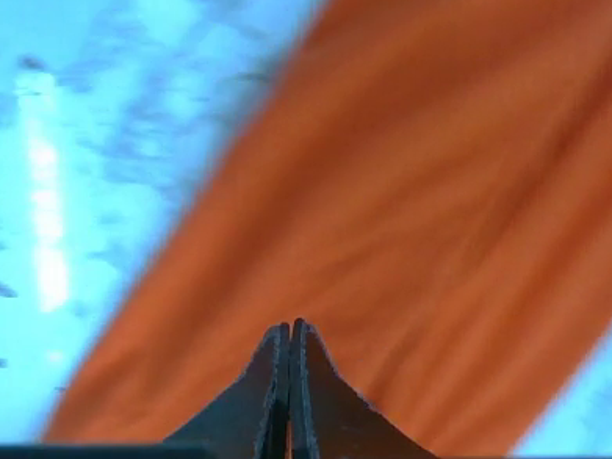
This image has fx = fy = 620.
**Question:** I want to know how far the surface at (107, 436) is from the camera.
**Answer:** approximately 26.7cm

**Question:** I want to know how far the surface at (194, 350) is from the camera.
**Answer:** approximately 26.1cm

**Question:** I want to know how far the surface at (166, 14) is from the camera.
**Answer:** approximately 22.9cm

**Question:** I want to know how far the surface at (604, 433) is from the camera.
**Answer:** approximately 33.4cm

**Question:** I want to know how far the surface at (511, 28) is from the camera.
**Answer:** approximately 24.7cm

